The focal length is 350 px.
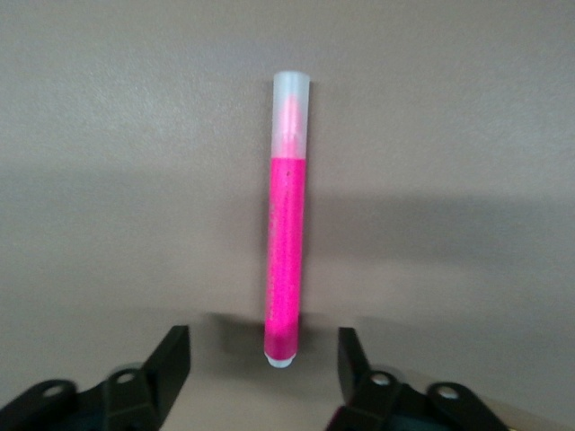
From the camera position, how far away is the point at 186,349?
0.151 meters

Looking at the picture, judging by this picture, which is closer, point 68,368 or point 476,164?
point 476,164

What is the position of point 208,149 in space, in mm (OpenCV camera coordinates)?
(-37, -31, 160)

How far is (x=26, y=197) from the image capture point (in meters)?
0.168

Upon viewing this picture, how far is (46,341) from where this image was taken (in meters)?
0.179

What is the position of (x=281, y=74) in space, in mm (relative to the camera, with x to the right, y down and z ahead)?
(-3, -59, 145)

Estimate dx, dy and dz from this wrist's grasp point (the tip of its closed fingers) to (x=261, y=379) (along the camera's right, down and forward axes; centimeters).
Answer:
(-0.3, 2.3, 1.3)

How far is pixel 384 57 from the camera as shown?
0.494 ft

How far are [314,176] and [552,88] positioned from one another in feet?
0.361

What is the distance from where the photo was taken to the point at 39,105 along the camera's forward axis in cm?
16.1

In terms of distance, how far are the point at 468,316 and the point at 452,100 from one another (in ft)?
0.335

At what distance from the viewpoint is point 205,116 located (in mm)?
158

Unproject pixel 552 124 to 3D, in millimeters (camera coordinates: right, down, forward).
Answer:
(116, -41, 152)

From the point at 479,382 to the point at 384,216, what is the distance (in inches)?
3.85

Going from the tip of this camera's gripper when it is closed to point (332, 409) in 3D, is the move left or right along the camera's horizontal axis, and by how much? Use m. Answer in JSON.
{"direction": "right", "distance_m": 0.033}

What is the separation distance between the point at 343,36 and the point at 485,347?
161 mm

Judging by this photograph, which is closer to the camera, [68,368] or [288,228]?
[288,228]

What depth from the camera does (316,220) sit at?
16.3 centimetres

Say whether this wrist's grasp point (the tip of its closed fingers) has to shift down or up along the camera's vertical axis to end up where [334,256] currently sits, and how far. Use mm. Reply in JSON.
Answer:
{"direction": "up", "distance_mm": 41}

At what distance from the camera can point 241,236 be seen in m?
0.166

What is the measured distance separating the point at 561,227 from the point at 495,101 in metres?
0.066

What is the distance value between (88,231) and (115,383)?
8.7 cm

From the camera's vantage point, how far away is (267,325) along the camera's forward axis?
6.28 inches

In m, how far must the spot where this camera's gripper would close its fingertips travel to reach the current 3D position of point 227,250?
0.048
